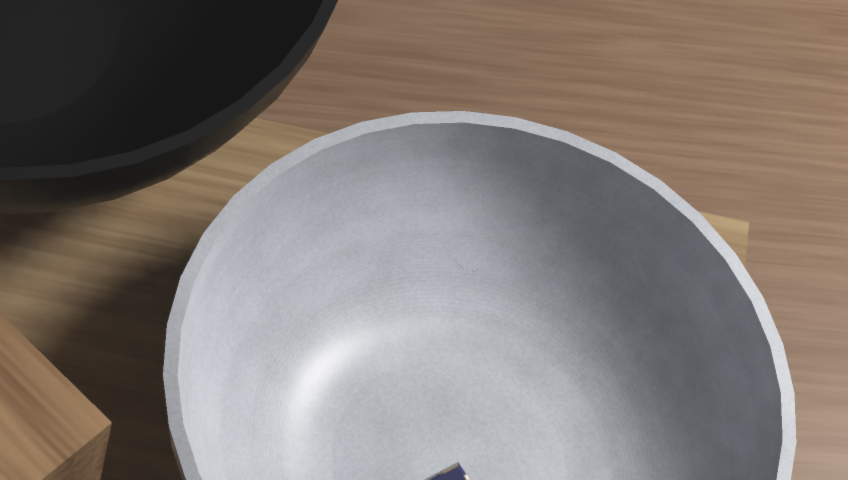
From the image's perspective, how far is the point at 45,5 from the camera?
701 millimetres

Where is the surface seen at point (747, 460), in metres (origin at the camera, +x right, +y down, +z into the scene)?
(0.070, 0.047, 0.645)

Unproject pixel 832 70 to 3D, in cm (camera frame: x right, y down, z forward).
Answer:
(10.1, -4.2, 73.8)

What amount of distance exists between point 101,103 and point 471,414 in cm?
11.2

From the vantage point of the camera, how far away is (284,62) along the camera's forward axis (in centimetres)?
63.9

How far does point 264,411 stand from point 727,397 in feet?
0.333

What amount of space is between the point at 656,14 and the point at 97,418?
21.1 cm

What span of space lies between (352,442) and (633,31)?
0.455 ft

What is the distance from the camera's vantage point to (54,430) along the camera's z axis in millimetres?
587

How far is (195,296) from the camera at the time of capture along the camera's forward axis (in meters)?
0.631

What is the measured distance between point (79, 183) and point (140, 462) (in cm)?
6.9

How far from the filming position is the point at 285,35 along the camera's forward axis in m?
0.674

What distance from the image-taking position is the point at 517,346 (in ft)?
2.223

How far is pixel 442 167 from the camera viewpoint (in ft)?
2.190

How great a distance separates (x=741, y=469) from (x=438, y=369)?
7.3 cm

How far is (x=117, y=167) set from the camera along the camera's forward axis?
2.028 ft

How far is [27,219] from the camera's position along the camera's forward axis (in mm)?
676

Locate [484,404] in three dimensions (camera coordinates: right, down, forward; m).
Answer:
(0.014, 0.037, 0.669)
